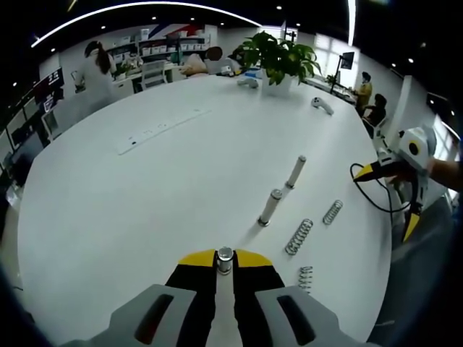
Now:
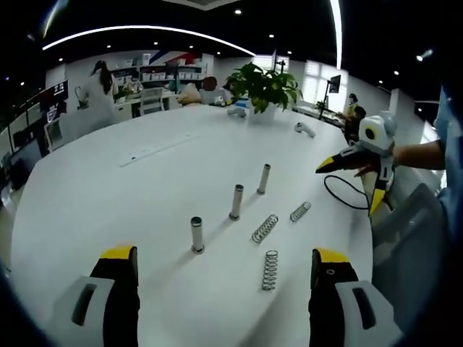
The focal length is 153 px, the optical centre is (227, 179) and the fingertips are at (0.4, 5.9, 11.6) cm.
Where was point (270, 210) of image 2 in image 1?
[301, 210]
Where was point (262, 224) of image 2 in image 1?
[295, 232]
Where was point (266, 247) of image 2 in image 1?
[299, 259]
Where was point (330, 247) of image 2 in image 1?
[364, 260]
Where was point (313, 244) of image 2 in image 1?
[348, 255]
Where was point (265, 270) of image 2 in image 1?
[300, 288]
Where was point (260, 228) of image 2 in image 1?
[293, 237]
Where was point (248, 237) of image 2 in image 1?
[280, 248]
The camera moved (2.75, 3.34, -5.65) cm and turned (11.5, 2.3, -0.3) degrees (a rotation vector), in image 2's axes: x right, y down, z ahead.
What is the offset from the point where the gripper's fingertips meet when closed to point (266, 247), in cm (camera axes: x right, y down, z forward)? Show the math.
Same point in image 1: (299, 259)
Lens distortion: too large to triangulate
Estimated depth ≈ 18.8 cm
Right of the camera ≈ 5.3 cm
Down from the camera ≈ 9.2 cm
Offset = (right, down, depth) − fingertips = (5.3, 9.2, 18.8) − (0.4, 5.9, 11.6) = (4.9, 3.3, 7.2) cm
Is that point where the fingertips would close? no
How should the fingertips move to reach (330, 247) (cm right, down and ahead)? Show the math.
Same point in image 1: (364, 260)
Lens distortion: too large to triangulate
Estimated depth ≈ 18.2 cm
Right of the camera ≈ 16.1 cm
Down from the camera ≈ 10.6 cm
Offset = (right, down, depth) − fingertips = (16.1, 10.6, 18.2) − (0.4, 5.9, 11.6) = (15.7, 4.7, 6.6) cm
Is that point where the fingertips would close? no
